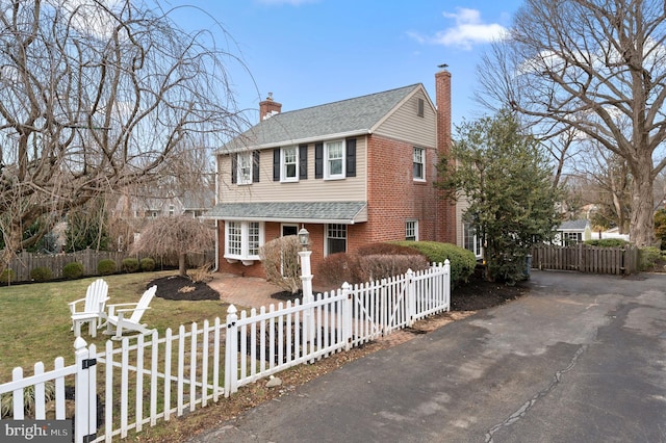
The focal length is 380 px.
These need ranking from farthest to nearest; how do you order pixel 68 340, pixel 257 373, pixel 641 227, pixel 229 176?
pixel 641 227
pixel 68 340
pixel 257 373
pixel 229 176

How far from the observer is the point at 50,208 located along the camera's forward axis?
3355 mm

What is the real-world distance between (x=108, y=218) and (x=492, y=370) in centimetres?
561

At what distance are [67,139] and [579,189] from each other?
162 feet

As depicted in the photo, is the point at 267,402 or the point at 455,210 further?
the point at 455,210

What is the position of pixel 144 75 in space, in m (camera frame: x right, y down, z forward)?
(-1.82, -1.41, 3.69)

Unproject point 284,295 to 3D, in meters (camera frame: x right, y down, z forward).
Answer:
(-1.54, 2.36, 12.19)

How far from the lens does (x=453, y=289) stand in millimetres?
11844

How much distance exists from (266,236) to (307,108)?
22.5 ft

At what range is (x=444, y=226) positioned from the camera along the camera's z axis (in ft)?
53.0

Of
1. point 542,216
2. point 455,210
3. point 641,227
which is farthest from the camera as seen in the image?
point 641,227

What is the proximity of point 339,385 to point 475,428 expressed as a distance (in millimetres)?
1855

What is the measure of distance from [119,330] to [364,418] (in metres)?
5.61

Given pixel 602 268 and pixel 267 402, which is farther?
pixel 602 268

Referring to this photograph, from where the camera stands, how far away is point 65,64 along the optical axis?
3250 mm

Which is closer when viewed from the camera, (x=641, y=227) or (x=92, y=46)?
(x=92, y=46)

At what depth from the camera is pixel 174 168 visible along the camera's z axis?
3.66 m

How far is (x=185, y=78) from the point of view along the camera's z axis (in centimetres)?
390

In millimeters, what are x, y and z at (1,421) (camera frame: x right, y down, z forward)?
(-2929, 1771, 3391)

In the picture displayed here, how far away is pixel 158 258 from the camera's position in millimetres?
19953

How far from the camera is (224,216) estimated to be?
16922 mm

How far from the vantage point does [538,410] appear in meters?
4.62

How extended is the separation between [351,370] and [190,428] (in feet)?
8.24
